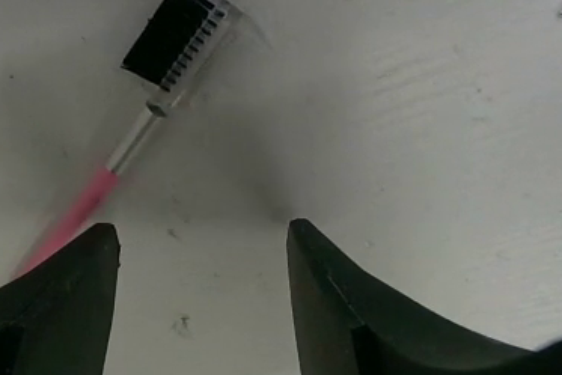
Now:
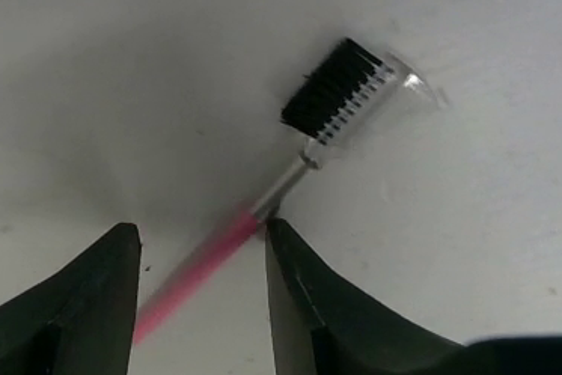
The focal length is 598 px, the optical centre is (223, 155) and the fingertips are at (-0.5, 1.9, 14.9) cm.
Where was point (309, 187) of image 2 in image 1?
[162, 136]
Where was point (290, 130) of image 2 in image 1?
[135, 77]
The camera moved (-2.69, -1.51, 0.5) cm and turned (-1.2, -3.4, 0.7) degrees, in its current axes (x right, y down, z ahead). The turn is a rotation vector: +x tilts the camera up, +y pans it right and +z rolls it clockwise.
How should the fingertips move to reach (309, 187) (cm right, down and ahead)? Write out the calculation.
In image 1: (162, 136)
Lens distortion: small
With the camera's turn undone = (162, 136) rotated by (1.2, 3.4, -0.7) degrees = (197, 124)
Parallax in x = 197 - 309 = -112 px
Pixels from centre = 197 - 223 = -26 px
Depth = (focal length * move right - pixels from centre * move ahead) / parallax = (598 * (-2.69) - (-26) * 0.5) / (-112) = (-1608.62 - (-13)) / (-112) = -1595.62 / (-112) = 14.2 cm
Right of the camera = (x - centre x) * depth / focal length = (309 - 223) * 14.2 / 598 = 2.0 cm
Down from the camera = (y - centre y) * depth / focal length = (187 - 155) * 14.2 / 598 = 0.8 cm
From the fingertips = (right, down, depth) - fingertips = (2.0, 0.8, 14.2) - (-0.5, 1.9, 14.9) = (2.5, -1.1, -0.7) cm
Between the fingers? maybe
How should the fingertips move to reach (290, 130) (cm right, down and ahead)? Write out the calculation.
In image 1: (135, 77)
Lens distortion: small
With the camera's turn undone = (135, 77) rotated by (1.2, 3.4, -0.7) degrees = (170, 66)
Parallax in x = 170 - 290 = -120 px
Pixels from centre = 170 - 223 = -53 px
Depth = (focal length * move right - pixels from centre * move ahead) / parallax = (598 * (-2.69) - (-53) * 0.5) / (-120) = (-1608.62 - (-26.5)) / (-120) = -1582.12 / (-120) = 13.2 cm
Right of the camera = (x - centre x) * depth / focal length = (290 - 223) * 13.2 / 598 = 1.5 cm
Down from the camera = (y - centre y) * depth / focal length = (130 - 155) * 13.2 / 598 = -0.6 cm
From the fingertips = (right, down, depth) - fingertips = (1.5, -0.6, 13.2) - (-0.5, 1.9, 14.9) = (2.0, -2.5, -1.7) cm
Between the fingers? no
